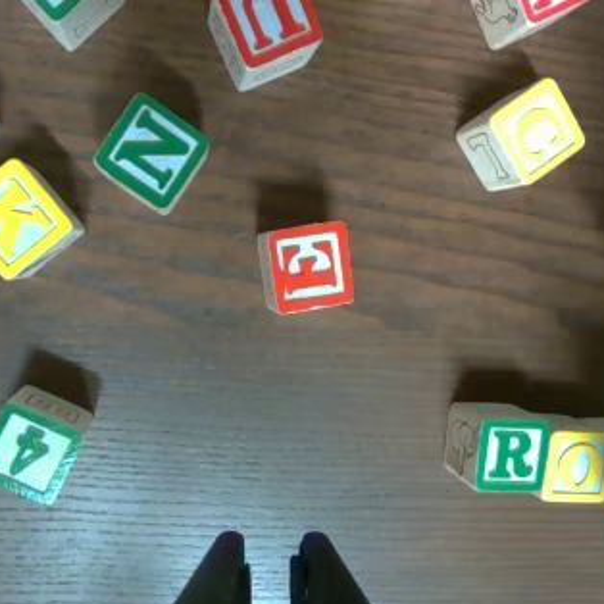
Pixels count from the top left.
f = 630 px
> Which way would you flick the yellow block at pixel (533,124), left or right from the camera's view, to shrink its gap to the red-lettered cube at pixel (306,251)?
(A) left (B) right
A
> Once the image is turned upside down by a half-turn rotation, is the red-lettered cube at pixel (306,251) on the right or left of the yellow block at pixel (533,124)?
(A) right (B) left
A
